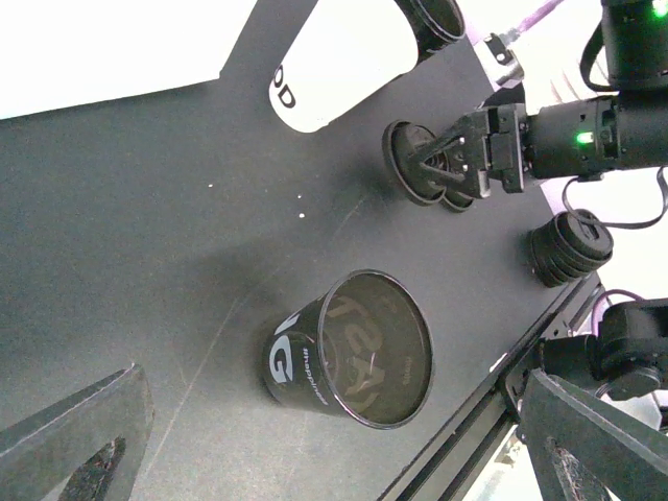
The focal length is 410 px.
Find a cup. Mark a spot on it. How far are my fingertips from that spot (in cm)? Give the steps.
Where the fingertips would meet: at (337, 395), depth ≈ 9.6 cm
Cup: at (351, 355), depth ≈ 30.1 cm
Forward = object depth - fingertip depth = 30.1 - 9.6 = 20.5 cm
Right of the fingertips ≈ 1.1 cm
Down from the fingertips ≈ 4.2 cm
Distance = √(forward² + right² + down²) = √(20.5² + 1.1² + 4.2²) = 21.0 cm
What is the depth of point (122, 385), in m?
0.08
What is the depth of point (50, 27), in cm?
18.4
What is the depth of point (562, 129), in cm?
29.6
